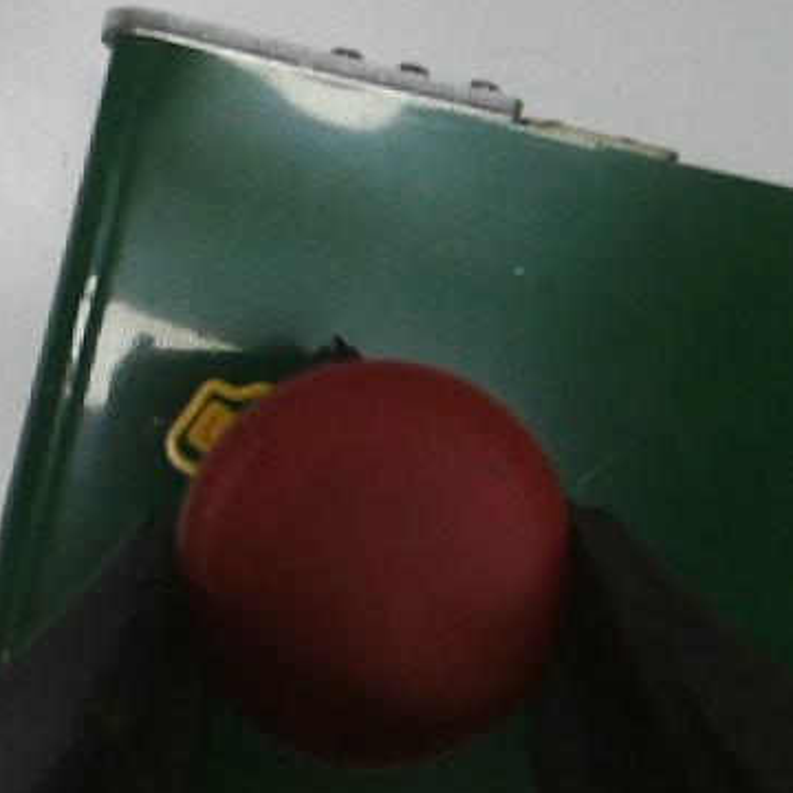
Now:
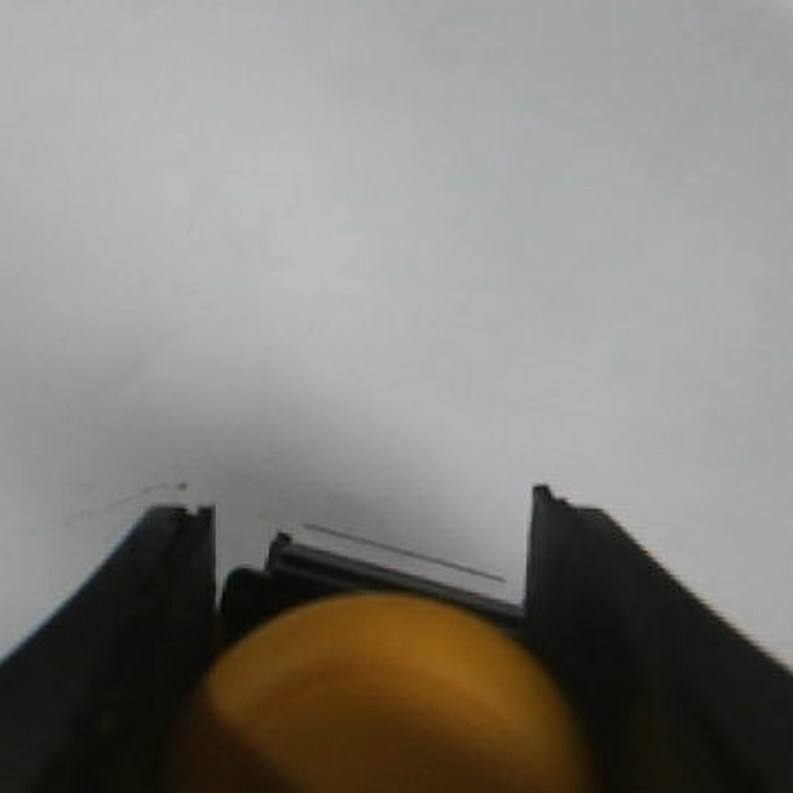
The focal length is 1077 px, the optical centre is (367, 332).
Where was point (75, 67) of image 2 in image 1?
out of view
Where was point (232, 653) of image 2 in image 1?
on the gripper
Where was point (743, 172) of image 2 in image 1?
out of view
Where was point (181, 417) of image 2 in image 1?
out of view
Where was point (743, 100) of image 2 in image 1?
out of view
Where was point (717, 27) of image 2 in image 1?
out of view
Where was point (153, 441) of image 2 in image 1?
out of view
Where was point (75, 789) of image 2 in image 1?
on the gripper
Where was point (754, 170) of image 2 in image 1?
out of view
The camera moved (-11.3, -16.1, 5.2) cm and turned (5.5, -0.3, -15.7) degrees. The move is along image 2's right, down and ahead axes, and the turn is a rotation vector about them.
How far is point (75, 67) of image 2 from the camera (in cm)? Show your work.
Match in image 1: out of view, so can't triangulate
Depth ≈ 22.6 cm
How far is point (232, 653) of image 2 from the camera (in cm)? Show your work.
Match in image 1: it moves with the camera, so can't triangulate
Depth ≈ 10.5 cm
